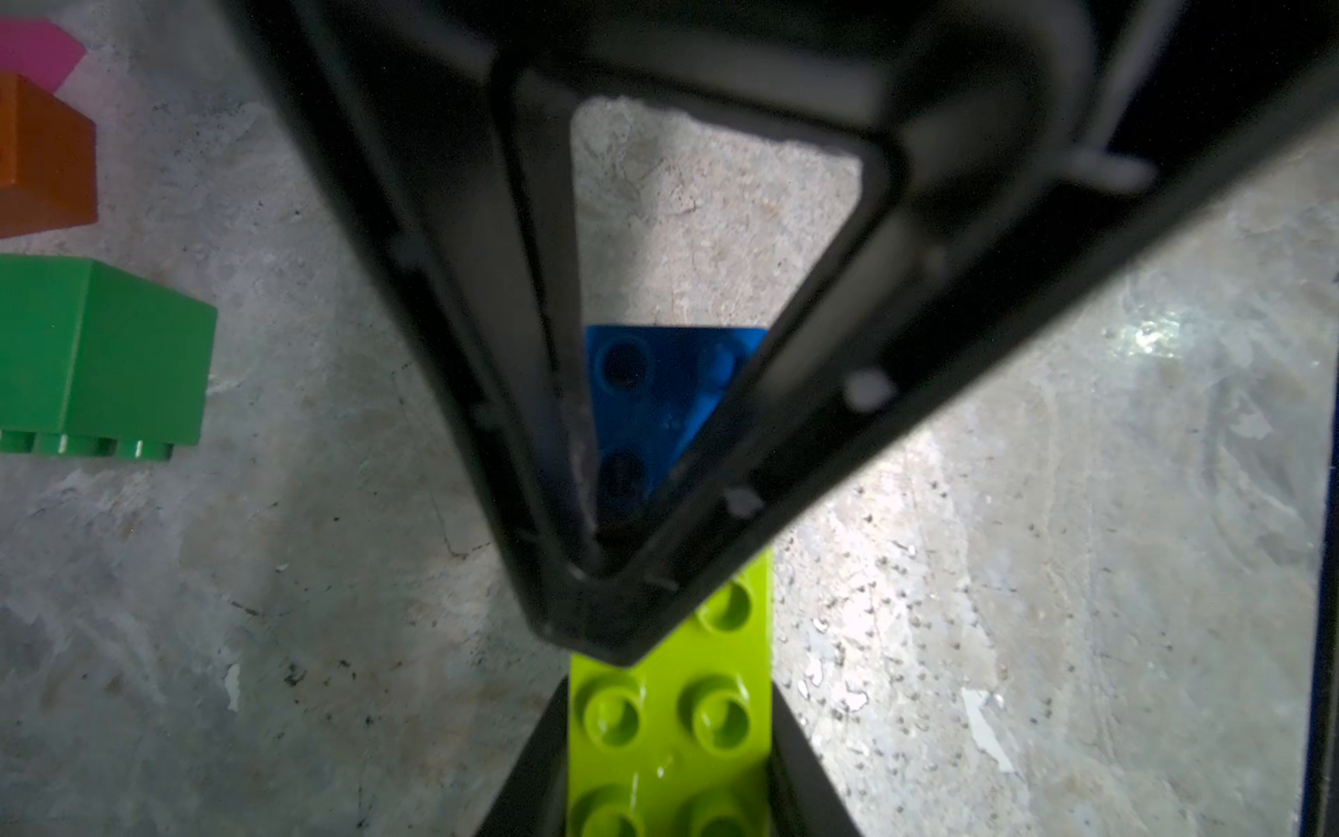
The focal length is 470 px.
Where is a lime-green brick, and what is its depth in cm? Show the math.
Location: (671, 741)
Opposite edges: (569, 692), (771, 694)
Size in pixels = sqrt((771 - 569)^2 + (694 - 692)^2) = 202 px
True size ≈ 3.1 cm
Depth = focal length * true size / size in pixels = 470 * 3.1 / 202 = 7.2 cm
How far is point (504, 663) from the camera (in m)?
0.13
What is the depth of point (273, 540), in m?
0.13
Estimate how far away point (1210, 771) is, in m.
0.12
